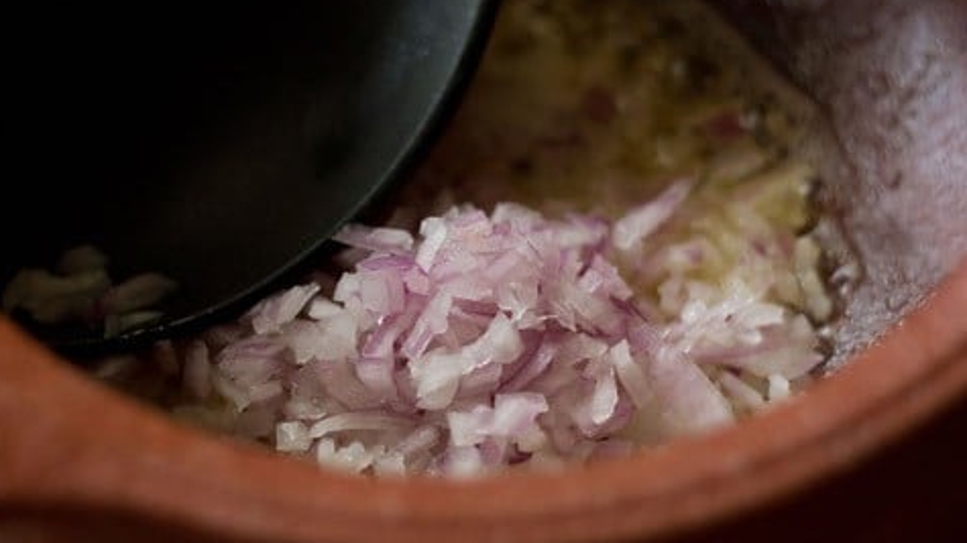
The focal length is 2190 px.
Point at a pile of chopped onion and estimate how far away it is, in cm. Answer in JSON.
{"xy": [530, 259], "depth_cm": 29.7}
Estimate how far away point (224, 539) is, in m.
0.230
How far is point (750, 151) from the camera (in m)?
0.341
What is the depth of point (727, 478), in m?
0.234
